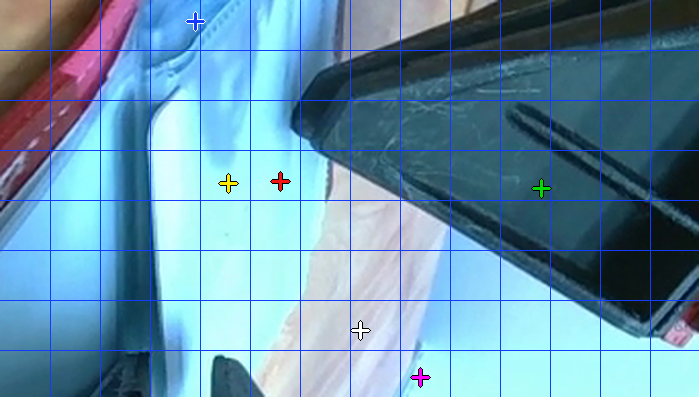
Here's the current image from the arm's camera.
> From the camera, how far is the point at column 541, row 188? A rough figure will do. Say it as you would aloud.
Seven inches
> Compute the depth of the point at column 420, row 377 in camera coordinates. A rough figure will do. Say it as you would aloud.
Thirty-two inches
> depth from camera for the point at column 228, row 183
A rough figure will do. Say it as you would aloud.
Six inches
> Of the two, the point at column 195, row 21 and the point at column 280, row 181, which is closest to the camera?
The point at column 195, row 21
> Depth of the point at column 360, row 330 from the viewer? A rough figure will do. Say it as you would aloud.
Sixteen inches
